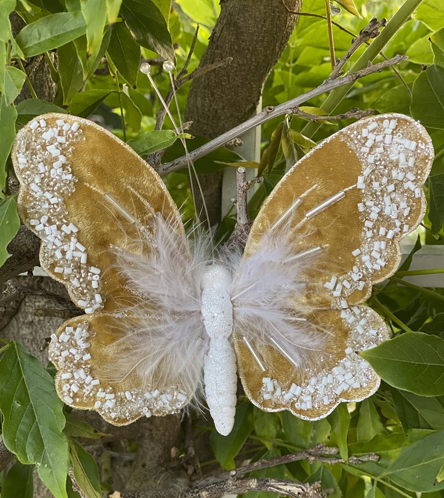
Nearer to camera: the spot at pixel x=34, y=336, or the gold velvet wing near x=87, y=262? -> The gold velvet wing near x=87, y=262.
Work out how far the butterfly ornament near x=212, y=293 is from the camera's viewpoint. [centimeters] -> 32.7 cm.
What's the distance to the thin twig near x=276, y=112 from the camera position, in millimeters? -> 316 mm.
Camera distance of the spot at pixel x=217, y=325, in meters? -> 0.327 m.
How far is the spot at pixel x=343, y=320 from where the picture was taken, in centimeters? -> 33.0 cm.
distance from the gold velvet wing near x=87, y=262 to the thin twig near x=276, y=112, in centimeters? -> 10.3 cm.
